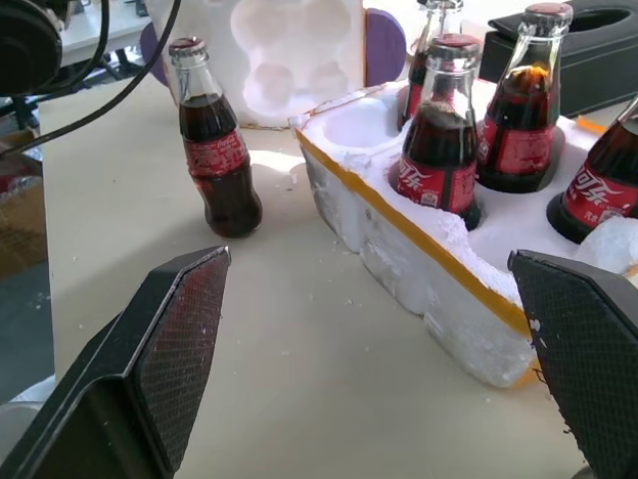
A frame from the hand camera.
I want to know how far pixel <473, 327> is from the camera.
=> 23.4 cm.
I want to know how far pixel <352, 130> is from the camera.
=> 35.8 cm.
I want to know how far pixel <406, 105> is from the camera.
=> 35.5 cm.
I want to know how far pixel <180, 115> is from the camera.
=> 31.8 cm.
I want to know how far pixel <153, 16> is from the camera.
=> 45.4 cm.
